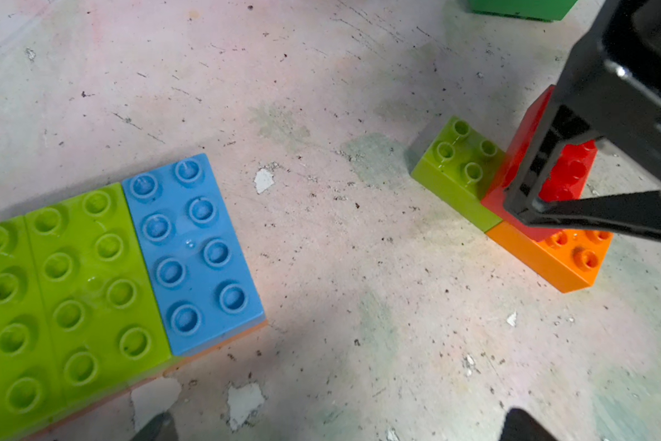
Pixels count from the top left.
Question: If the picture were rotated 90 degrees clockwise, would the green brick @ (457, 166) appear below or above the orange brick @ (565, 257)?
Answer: above

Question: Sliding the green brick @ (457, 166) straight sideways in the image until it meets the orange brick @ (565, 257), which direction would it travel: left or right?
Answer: right

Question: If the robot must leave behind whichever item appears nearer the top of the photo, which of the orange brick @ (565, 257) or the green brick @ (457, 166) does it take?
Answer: the orange brick

